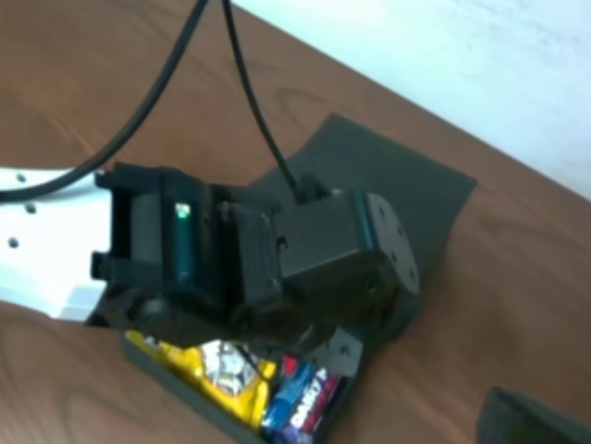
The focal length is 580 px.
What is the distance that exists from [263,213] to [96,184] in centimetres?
9.3

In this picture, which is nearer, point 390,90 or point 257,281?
point 257,281

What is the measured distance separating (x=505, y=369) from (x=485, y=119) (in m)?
0.31

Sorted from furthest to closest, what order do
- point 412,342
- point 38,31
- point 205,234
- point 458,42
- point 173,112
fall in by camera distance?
point 38,31, point 173,112, point 458,42, point 412,342, point 205,234

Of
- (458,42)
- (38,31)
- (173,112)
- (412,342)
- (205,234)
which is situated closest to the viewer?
(205,234)

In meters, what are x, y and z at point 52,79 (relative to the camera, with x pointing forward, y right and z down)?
(0.796, -0.350, -0.207)

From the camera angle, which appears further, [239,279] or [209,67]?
[209,67]

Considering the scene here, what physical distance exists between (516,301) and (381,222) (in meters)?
0.42

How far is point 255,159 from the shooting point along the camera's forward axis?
0.75 meters

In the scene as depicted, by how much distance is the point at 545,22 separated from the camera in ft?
2.17

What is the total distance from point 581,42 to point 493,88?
4.39 inches

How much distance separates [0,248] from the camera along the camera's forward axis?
9.25 inches

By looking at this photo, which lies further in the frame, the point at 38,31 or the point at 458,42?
the point at 38,31

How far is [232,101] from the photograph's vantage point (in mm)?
799

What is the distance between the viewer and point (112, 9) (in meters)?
0.89

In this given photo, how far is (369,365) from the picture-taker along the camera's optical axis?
2.038 feet

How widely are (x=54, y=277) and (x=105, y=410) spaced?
1.207ft

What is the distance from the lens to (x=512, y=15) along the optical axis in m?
0.68

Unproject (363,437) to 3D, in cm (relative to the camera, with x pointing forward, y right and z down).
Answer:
(58.1, 6.2, 20.7)

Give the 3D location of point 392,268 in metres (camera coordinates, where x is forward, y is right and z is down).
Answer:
(0.302, 0.046, 0.023)

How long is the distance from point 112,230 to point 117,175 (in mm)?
31

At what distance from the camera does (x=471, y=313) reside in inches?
26.13

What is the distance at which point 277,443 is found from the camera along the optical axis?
0.52 m
